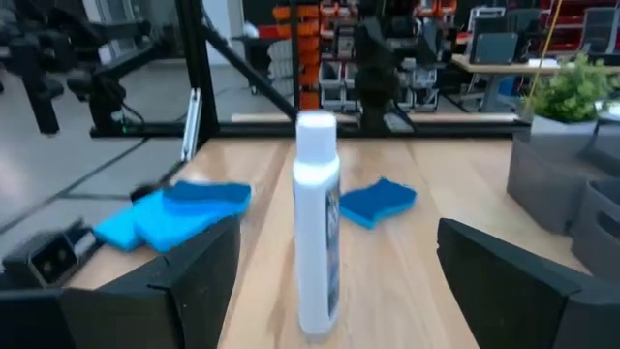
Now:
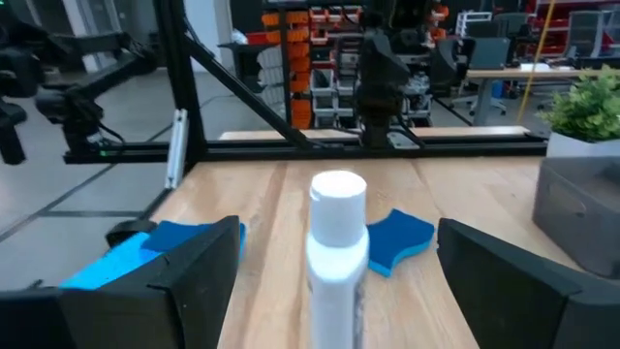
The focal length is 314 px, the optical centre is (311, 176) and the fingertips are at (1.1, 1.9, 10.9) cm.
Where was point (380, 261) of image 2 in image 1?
[365, 216]
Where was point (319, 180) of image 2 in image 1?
[303, 119]
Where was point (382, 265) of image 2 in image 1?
[366, 219]
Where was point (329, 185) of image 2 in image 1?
[312, 121]
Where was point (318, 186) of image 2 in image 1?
[302, 122]
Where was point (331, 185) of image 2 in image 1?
[313, 121]
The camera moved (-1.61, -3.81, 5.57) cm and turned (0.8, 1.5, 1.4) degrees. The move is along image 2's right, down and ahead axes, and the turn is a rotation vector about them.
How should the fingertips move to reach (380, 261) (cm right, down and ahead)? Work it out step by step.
In image 1: (365, 216)
Lens distortion: small
Without the rotation = (365, 216) rotated by (-0.8, -1.5, -1.4) degrees = (358, 219)
Disparity in y = 219 - 261 = -42 px
Pixels from centre = 219 - 176 = 43 px
Depth = (focal length * move down - pixels from centre * move ahead) / disparity = (314 * (-3.81) - 43 * 5.57) / (-42) = (-1196.34 - 239.51) / (-42) = -1435.85 / (-42) = 34.2 cm
Right of the camera = (x - centre x) * depth / focal length = (380 - 311) * 34.2 / 314 = 7.5 cm
Down from the camera = (y - centre y) * depth / focal length = (261 - 176) * 34.2 / 314 = 9.3 cm
From the fingertips = (right, down, depth) - fingertips = (7.5, 9.3, 34.2) - (1.1, 1.9, 10.9) = (6.4, 7.4, 23.3) cm
Would the fingertips close on that exact spot? no
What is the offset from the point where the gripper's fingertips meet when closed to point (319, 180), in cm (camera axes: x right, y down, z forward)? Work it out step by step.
In image 1: (303, 119)
Lens distortion: small
Without the rotation = (303, 119) rotated by (-0.8, -1.5, -1.4) degrees = (293, 124)
Disparity in y = 124 - 180 = -56 px
Pixels from centre = 124 - 176 = -52 px
Depth = (focal length * move down - pixels from centre * move ahead) / disparity = (314 * (-3.81) - (-52) * 5.57) / (-56) = (-1196.34 - (-289.64)) / (-56) = -906.7 / (-56) = 16.2 cm
Right of the camera = (x - centre x) * depth / focal length = (319 - 311) * 16.2 / 314 = 0.4 cm
Down from the camera = (y - centre y) * depth / focal length = (180 - 176) * 16.2 / 314 = 0.2 cm
From the fingertips = (right, down, depth) - fingertips = (0.4, 0.2, 16.2) - (1.1, 1.9, 10.9) = (-0.7, -1.7, 5.3) cm
Would the fingertips close on that exact spot? no
